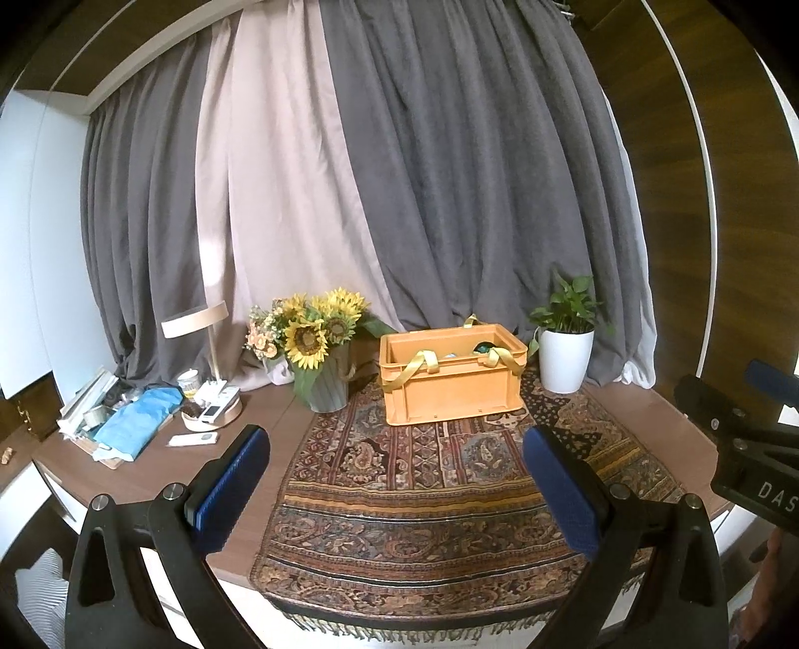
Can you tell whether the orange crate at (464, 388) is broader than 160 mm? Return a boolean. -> true
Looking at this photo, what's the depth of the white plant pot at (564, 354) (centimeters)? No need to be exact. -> The camera is 61 cm from the white plant pot at (564, 354).
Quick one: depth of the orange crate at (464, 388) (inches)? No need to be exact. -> Maybe 24 in.
